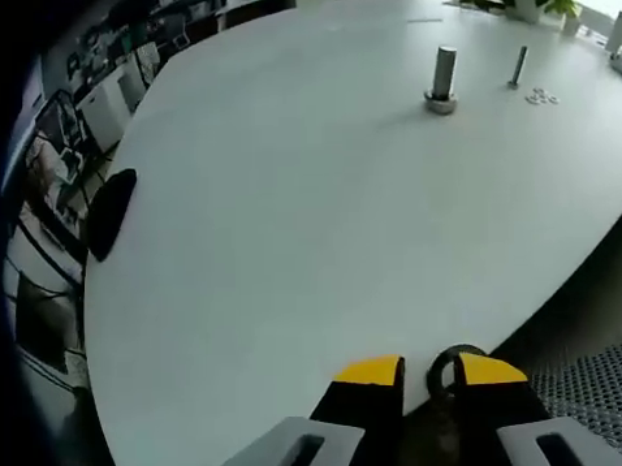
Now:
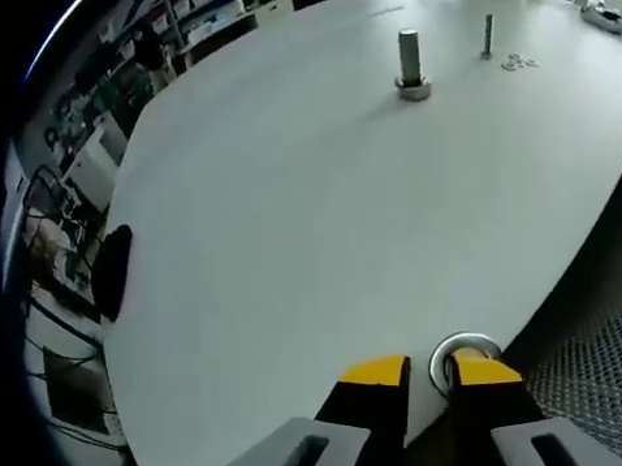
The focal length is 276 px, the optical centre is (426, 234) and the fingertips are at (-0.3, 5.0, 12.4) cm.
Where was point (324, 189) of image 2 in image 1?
[339, 180]
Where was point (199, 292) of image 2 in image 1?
[196, 251]
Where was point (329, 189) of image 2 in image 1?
[344, 181]
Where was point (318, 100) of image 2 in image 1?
[346, 93]
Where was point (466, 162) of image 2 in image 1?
[478, 182]
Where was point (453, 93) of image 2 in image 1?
[477, 114]
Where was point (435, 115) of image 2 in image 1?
[456, 132]
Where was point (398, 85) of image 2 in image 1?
[427, 96]
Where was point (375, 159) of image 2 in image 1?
[393, 162]
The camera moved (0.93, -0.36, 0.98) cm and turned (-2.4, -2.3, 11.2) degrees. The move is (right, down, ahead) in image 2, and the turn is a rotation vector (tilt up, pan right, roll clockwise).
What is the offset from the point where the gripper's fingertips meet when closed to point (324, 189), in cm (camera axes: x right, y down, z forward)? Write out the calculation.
Match in image 1: (339, 180)
Lens distortion: too large to triangulate
Depth ≈ 18.5 cm
Right of the camera ≈ -7.2 cm
Down from the camera ≈ -3.2 cm
From the fingertips = (right, down, depth) − fingertips = (-7.2, -3.2, 18.5) − (-0.3, 5.0, 12.4) = (-6.9, -8.2, 6.1) cm
Between the fingers? no
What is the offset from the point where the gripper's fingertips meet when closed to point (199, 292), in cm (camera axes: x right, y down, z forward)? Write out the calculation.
Match in image 1: (196, 251)
Lens distortion: too large to triangulate
Depth ≈ 14.4 cm
Right of the camera ≈ -16.2 cm
Down from the camera ≈ 4.2 cm
From the fingertips = (right, down, depth) − fingertips = (-16.2, 4.2, 14.4) − (-0.3, 5.0, 12.4) = (-15.9, -0.8, 2.0) cm
Between the fingers? no
